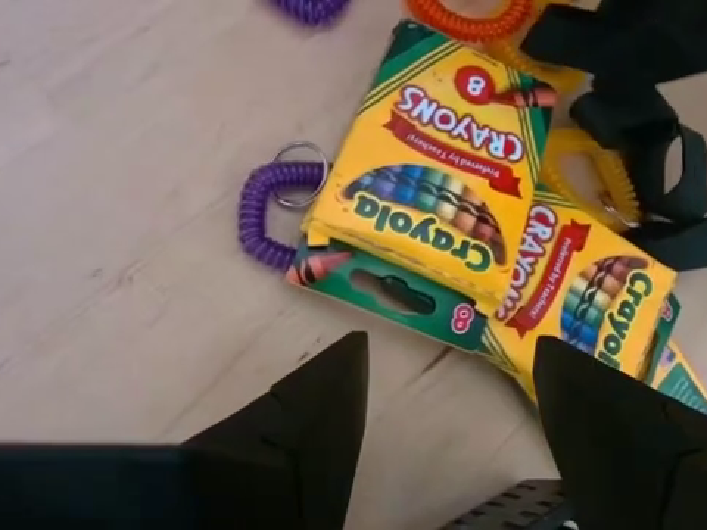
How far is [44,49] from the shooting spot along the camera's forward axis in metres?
0.165

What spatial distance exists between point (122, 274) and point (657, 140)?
8.47 inches

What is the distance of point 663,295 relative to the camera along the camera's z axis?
17.9cm

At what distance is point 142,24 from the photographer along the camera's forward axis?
0.173 meters

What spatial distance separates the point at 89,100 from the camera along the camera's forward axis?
0.165 metres

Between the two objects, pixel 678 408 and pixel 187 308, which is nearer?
pixel 678 408

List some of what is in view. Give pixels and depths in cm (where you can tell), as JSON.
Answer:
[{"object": "boxes", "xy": [436, 147], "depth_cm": 17.1}, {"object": "thin purple coiled ring", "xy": [270, 208]}]

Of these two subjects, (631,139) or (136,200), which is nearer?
(136,200)

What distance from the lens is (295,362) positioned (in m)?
0.167

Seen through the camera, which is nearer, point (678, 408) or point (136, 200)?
point (678, 408)

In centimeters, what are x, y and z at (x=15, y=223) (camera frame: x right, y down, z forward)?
(-10.1, -1.3, 15.4)

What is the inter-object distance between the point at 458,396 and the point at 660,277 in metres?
0.096

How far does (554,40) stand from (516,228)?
8.8 centimetres

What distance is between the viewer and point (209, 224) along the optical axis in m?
0.168

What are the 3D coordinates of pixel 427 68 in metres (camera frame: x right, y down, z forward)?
(0.029, -0.075, 0.180)

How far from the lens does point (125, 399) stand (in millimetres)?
153

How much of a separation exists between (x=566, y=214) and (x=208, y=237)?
0.135 meters

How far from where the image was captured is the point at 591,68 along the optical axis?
184mm
